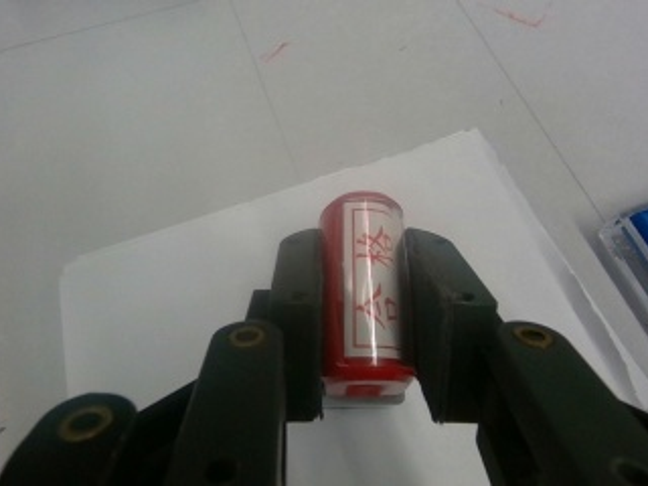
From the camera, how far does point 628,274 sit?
13.7 centimetres

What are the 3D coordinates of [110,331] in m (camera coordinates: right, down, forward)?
(-0.066, 0.027, 0.135)

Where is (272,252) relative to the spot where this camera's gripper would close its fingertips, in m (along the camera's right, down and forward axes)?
(-0.025, -0.003, 0.031)

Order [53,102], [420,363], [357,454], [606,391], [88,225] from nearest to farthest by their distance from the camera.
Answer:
[606,391]
[420,363]
[357,454]
[88,225]
[53,102]

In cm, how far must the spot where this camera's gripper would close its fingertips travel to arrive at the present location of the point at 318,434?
4.8

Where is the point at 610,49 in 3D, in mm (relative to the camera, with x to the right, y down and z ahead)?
(116, -78, 177)

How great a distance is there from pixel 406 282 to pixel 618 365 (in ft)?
0.27

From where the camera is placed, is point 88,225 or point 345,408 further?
point 88,225

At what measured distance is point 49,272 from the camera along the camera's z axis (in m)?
0.14

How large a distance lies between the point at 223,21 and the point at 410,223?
119mm

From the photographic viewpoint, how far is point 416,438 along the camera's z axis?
0.397 ft

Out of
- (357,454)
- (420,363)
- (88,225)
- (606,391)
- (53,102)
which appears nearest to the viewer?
(606,391)

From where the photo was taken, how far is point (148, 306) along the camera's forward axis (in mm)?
137

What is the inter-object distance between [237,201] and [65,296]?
63mm

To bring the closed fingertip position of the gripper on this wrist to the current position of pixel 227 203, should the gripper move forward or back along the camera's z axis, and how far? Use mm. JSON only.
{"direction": "forward", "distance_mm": 40}

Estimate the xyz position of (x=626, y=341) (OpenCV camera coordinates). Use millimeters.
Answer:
(91, 30, 132)

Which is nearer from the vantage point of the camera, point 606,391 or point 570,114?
point 606,391

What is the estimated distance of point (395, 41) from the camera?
18.0cm

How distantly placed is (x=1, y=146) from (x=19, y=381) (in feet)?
0.29

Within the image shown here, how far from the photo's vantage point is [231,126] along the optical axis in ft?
0.54

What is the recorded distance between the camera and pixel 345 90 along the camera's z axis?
6.73 inches

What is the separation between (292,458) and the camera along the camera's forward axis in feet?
0.39

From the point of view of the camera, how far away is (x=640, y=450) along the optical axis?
4.8 cm

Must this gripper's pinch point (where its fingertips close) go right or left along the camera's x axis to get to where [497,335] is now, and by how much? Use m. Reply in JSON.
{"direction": "right", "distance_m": 0.019}

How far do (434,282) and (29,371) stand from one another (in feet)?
0.41

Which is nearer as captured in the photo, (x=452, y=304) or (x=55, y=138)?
(x=452, y=304)

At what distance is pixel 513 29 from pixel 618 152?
0.07 metres
